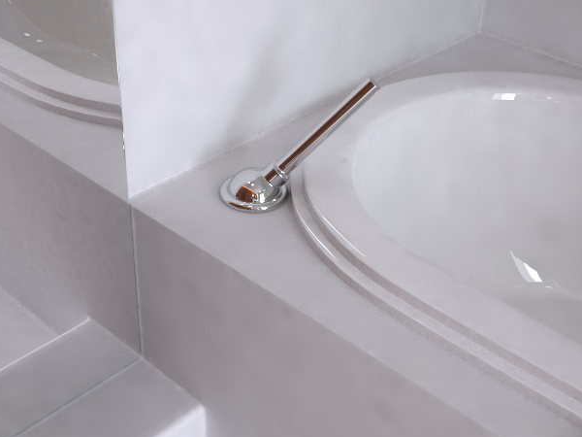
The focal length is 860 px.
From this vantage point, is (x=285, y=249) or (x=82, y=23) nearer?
(x=82, y=23)

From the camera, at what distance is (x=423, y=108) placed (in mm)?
1644

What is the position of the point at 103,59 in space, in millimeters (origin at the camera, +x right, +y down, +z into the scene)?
(-261, -220, 1190)

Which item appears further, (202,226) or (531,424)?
(202,226)

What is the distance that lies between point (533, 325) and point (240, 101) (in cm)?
64

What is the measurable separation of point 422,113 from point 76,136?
2.33 feet

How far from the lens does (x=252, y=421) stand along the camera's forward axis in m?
1.36

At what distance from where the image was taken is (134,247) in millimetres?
1400

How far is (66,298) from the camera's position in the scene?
4.36 feet

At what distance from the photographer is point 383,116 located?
158 cm

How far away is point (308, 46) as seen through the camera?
1.56m

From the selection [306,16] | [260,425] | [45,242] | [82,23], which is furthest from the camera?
[306,16]

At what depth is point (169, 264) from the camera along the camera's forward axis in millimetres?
1347

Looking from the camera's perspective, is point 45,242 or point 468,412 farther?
point 45,242

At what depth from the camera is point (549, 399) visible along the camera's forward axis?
1025 millimetres

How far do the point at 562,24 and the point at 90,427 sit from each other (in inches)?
50.4

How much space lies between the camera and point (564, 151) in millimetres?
1727

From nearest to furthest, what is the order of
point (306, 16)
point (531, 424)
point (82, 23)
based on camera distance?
point (531, 424) → point (82, 23) → point (306, 16)

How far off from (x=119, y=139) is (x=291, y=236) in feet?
0.97

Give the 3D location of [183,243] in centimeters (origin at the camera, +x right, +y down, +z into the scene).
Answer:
(-16, 4, 129)

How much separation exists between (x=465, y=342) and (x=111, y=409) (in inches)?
25.2

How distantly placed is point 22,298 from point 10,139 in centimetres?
26

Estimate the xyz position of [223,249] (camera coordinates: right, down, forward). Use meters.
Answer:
(-0.10, 0.04, 1.27)
